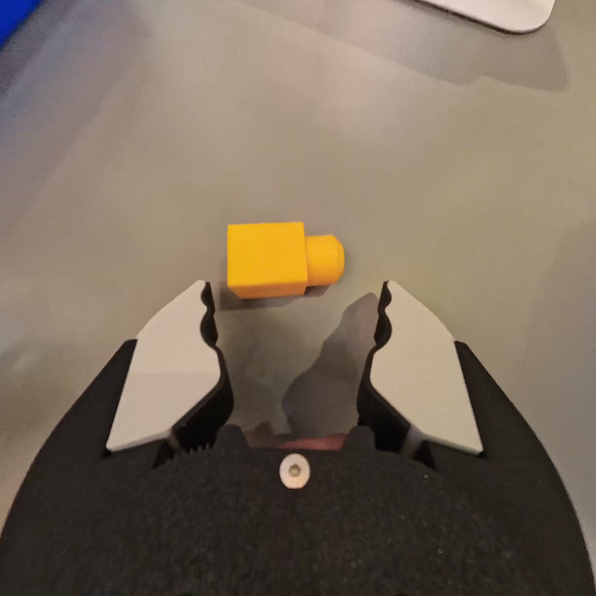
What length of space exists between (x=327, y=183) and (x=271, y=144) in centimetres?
4.8

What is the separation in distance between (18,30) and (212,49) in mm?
143

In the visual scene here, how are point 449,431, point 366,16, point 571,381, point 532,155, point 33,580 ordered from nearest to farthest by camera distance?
point 33,580
point 449,431
point 571,381
point 532,155
point 366,16

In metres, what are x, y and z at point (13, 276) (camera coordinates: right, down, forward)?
(-0.167, -0.013, 0.147)

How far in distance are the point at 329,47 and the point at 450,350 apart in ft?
0.777

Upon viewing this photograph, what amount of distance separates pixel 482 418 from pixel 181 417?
75mm

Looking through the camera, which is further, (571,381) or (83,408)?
(571,381)

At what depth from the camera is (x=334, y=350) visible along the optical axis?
0.144 metres

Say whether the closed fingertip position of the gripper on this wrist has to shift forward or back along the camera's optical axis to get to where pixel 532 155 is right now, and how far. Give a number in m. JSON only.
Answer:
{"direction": "forward", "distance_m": 0.031}

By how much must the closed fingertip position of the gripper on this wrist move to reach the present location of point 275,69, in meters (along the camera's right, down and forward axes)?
(-0.016, -0.160, 0.042)

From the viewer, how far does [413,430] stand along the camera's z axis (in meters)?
0.060

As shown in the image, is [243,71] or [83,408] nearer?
[83,408]

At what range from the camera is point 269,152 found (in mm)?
170

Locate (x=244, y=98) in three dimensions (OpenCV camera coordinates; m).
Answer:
(-0.039, -0.143, 0.179)

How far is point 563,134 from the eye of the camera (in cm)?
17.9

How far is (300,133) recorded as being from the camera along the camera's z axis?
17.4 cm

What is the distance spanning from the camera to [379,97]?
7.18 inches

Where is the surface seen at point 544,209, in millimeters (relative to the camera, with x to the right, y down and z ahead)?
(164, -59, 166)

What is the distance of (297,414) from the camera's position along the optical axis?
0.446 ft

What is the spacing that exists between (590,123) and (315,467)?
29.5 cm

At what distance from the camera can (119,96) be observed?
0.576 ft

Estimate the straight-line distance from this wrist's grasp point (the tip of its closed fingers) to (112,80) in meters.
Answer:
0.199

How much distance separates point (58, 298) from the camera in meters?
0.145

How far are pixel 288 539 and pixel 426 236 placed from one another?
0.544 ft

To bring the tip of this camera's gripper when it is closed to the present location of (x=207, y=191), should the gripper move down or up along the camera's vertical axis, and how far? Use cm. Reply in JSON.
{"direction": "up", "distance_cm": 6.0}

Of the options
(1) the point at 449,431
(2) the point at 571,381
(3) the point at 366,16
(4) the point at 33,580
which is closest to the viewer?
(4) the point at 33,580

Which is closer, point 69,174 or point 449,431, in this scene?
point 449,431
